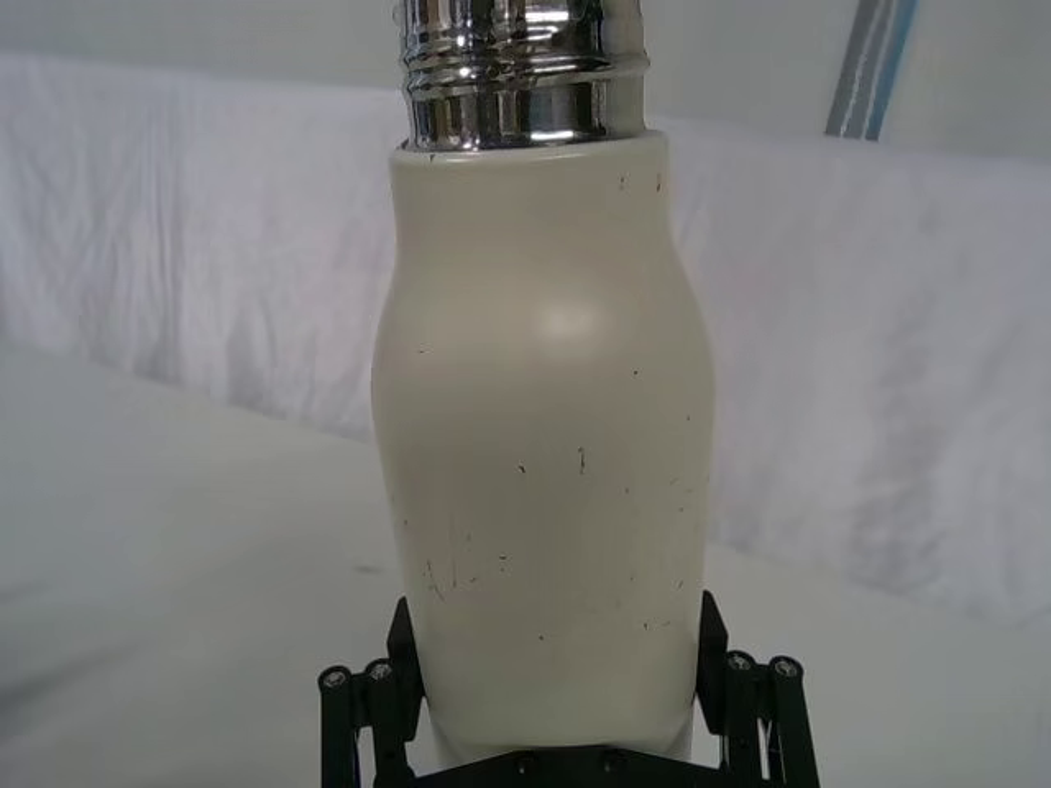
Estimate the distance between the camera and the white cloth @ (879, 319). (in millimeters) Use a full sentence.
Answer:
The image puts the white cloth @ (879, 319) at a depth of 482 millimetres.
